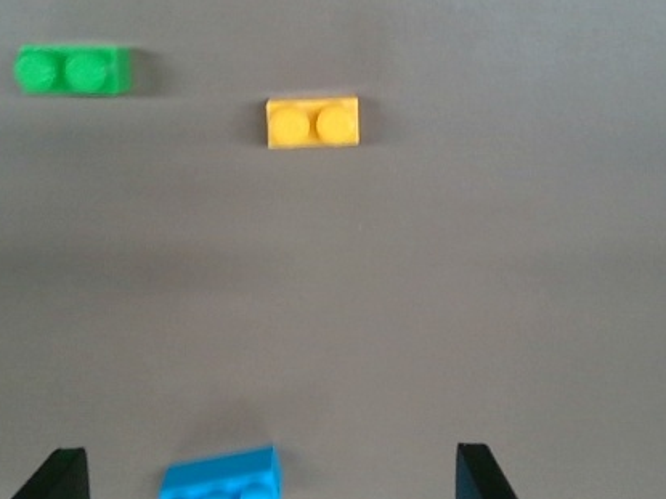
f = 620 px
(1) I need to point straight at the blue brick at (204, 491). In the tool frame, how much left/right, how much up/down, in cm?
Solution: To line the gripper up with the blue brick at (204, 491) in its own frame, it should move 7.9cm to the left and 18.5cm down.
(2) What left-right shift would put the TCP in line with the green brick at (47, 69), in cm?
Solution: 16.5cm to the left to line up with the green brick at (47, 69).
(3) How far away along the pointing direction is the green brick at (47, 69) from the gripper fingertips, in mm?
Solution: 253mm along the approach axis.
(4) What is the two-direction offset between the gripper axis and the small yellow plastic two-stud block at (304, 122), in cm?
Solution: The in-plane displacement from the gripper axis to the small yellow plastic two-stud block at (304, 122) amounts to 0.3cm to the right and 10.6cm up.
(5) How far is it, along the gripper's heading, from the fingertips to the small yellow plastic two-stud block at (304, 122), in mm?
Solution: About 260mm along the axis.
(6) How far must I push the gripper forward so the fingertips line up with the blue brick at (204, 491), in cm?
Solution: Estimated 32.2cm.
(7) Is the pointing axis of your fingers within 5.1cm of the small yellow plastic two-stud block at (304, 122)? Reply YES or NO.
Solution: NO
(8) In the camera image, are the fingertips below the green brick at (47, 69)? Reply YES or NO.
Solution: YES.
